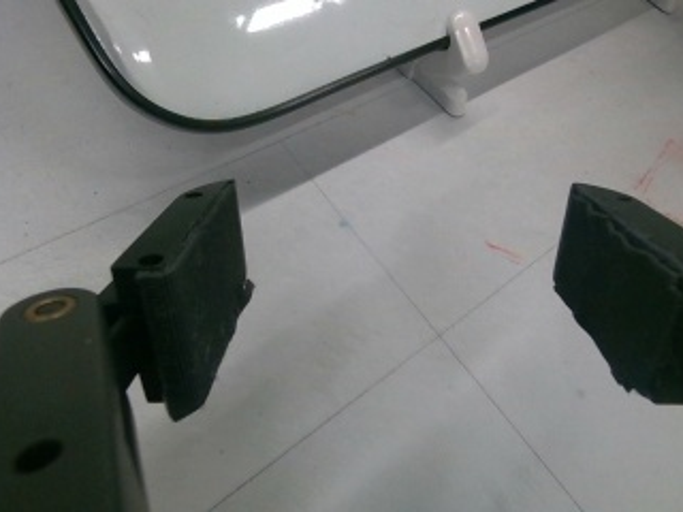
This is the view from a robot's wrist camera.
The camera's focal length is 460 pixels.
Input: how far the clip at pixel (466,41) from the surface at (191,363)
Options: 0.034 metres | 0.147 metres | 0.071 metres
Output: 0.147 metres
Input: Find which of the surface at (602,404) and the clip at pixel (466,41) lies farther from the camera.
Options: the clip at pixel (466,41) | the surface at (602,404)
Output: the clip at pixel (466,41)
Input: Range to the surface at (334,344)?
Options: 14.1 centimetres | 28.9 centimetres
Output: 14.1 centimetres
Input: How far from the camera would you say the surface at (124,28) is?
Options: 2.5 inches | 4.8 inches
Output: 4.8 inches
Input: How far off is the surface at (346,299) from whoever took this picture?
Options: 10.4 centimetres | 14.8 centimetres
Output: 14.8 centimetres
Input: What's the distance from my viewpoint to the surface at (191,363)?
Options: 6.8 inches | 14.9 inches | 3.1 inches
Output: 3.1 inches
